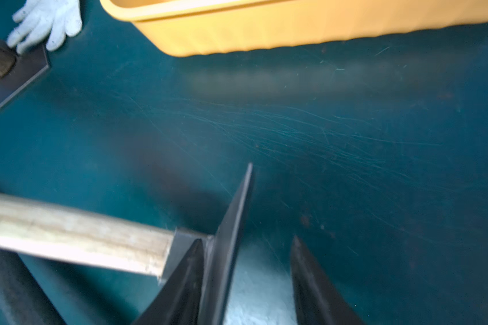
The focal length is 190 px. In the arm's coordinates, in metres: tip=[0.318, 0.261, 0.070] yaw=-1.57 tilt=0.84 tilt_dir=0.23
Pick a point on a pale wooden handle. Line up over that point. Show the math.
Pale wooden handle: pixel (36, 228)
Going straight down, the gripper lands at: (262, 245)
Error right in the image ≈ -0.111 m
Error up in the image ≈ 0.011 m
Image right, in the arm's axes = (cos(yaw), sin(yaw)) = (cos(-1.57), sin(-1.57)) = (0.001, -1.000)
Image up, in the arm's axes = (-sin(yaw), cos(yaw)) = (1.000, 0.001)
Move = error right × image right + error up × image up = -0.111 × (0.001, -1.000) + 0.011 × (1.000, 0.001) = (0.011, 0.111) m
New position = tip + move = (0.318, 0.261) + (0.011, 0.111) = (0.329, 0.372) m
Length of the move = √(0.011² + 0.111²) = 0.112 m
Lined up before the move (within 0.02 m)? 0.112 ≥ 0.02, so no
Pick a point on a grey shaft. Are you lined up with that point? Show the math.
Grey shaft: pixel (26, 306)
Going straight down, the gripper lands at: (262, 245)
Error right in the image ≈ -0.181 m
Error up in the image ≈ -0.043 m
Image right, in the arm's axes = (cos(yaw), sin(yaw)) = (cos(-1.57), sin(-1.57)) = (0.001, -1.000)
Image up, in the arm's axes = (-sin(yaw), cos(yaw)) = (1.000, 0.001)
Move = error right × image right + error up × image up = -0.181 × (0.001, -1.000) + (-0.043) × (1.000, 0.001) = (-0.043, 0.181) m
New position = tip + move = (0.318, 0.261) + (-0.043, 0.181) = (0.275, 0.442) m
Length of the move = √((-0.043)² + 0.181²) = 0.186 m
Lined up (within 0.02 m)? 0.186 ≥ 0.02, so no
